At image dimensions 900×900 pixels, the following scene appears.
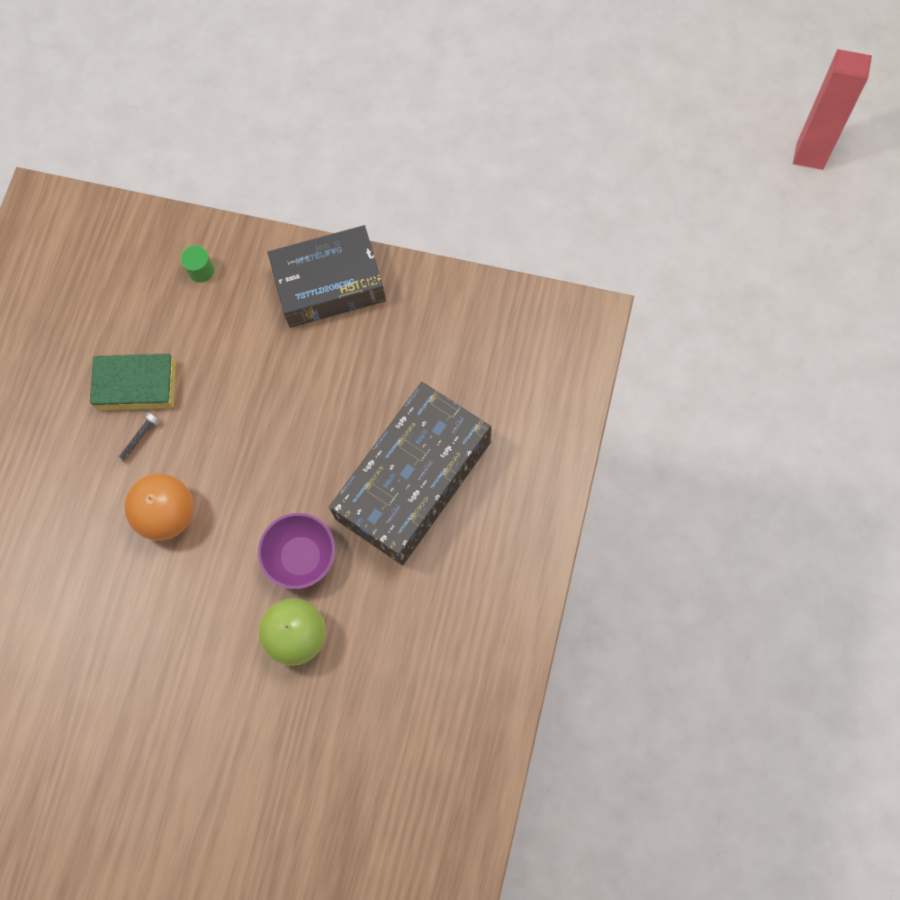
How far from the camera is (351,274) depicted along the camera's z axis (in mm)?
1401

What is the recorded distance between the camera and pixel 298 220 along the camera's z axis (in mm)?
2479

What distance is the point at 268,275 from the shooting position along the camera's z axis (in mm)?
1452

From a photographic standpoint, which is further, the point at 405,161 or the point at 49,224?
the point at 405,161

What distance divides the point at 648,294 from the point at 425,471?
3.983 ft

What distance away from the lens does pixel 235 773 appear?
1280mm

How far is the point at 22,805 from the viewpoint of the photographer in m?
1.279

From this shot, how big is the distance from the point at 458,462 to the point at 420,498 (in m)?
0.057

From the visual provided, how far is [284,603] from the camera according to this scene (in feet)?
4.189

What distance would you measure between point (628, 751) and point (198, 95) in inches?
63.21

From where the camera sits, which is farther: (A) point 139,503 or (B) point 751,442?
(B) point 751,442

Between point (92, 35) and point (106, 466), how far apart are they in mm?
1596

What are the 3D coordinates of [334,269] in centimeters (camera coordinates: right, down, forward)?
(-13.4, -20.9, 140.4)

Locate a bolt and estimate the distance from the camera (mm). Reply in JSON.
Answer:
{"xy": [139, 435], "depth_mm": 1384}

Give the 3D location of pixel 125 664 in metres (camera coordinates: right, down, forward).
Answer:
(-0.354, 0.234, 1.319)

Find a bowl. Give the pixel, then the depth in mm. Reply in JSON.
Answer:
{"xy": [296, 551], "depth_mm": 1345}

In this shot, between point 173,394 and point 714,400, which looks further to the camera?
point 714,400

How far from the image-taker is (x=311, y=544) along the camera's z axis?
134.7cm

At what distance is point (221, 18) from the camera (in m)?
2.632
